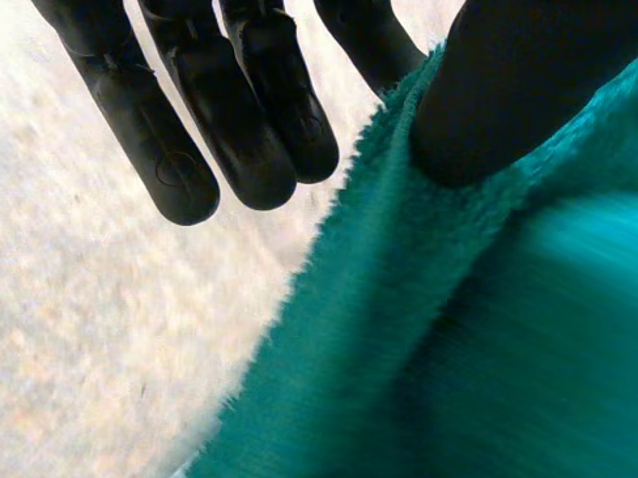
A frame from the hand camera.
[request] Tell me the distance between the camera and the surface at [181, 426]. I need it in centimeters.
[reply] Close to 61.0 cm.
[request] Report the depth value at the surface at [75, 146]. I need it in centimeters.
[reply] 56.9 cm or so.
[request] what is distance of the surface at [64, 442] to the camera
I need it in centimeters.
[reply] 55.9 cm from the camera.
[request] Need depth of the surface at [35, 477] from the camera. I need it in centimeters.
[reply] Maybe 54.7 cm.
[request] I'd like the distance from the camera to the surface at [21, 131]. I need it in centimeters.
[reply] Roughly 54.7 cm.
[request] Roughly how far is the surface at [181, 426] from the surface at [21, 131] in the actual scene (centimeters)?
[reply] It's about 37.7 cm.
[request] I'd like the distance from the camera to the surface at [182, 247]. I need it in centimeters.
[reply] About 61.6 cm from the camera.
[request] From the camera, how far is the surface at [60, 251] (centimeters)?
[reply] Around 56.1 cm.
